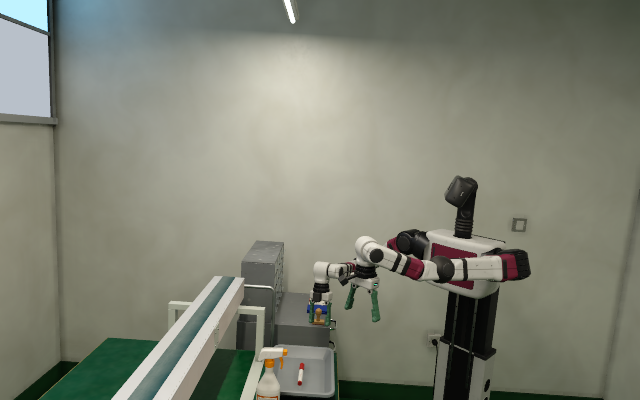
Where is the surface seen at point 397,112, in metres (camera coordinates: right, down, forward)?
(0.466, -0.526, 2.433)

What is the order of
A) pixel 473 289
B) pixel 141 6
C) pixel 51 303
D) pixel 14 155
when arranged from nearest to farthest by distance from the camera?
pixel 473 289
pixel 14 155
pixel 141 6
pixel 51 303

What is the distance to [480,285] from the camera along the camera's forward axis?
143.7 centimetres

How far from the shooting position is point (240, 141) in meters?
2.476

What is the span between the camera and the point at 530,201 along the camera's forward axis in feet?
8.185

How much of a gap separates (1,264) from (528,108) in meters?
3.083

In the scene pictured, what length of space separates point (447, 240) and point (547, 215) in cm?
136.9

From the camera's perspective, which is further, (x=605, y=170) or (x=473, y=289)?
(x=605, y=170)

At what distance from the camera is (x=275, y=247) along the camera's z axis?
217.9 centimetres

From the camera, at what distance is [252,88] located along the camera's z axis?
242.9 cm

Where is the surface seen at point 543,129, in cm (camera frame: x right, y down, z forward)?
(134.3, -42.4, 243.1)

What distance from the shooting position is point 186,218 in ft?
8.372

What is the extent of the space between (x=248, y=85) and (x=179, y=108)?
44.4 cm

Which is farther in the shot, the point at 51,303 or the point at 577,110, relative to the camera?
the point at 51,303

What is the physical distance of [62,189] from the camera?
8.334 feet

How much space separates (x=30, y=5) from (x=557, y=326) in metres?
3.667

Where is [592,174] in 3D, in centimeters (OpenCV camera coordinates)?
(166.0, -15.5, 246.4)

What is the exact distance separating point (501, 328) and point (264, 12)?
245.5cm

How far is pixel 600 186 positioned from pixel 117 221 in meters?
3.008

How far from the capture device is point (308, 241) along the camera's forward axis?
255.8 centimetres

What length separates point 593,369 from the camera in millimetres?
2645

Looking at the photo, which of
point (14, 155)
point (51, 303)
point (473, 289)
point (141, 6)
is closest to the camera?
point (473, 289)

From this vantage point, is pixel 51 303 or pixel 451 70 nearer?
pixel 451 70
